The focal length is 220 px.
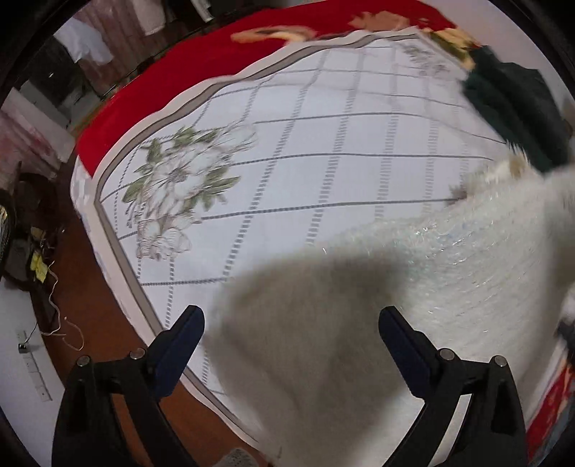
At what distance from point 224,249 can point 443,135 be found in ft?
1.009

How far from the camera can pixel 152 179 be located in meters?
0.203

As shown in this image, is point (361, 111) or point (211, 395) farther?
point (361, 111)

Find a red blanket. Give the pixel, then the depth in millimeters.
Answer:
(172, 72), 233 millimeters

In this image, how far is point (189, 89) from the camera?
0.224 meters

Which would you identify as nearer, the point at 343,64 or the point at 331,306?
the point at 331,306

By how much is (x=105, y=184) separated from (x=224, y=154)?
0.571ft

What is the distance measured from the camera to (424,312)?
159 mm

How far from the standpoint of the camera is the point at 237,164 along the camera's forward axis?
0.693ft

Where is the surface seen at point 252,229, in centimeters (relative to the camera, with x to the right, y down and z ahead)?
(-3.4, -1.2, 19.6)

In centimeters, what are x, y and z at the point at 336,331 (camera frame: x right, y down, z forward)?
(3.8, 7.2, 16.6)

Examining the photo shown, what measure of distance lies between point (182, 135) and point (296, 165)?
0.143m

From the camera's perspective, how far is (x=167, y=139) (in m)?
0.213

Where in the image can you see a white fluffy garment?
(413, 287)

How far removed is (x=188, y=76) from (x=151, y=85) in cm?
6.8

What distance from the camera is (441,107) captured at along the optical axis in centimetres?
23.5

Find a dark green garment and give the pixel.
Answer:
(514, 100)

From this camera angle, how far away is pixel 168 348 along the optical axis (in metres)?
0.067

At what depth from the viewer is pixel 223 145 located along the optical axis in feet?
0.711
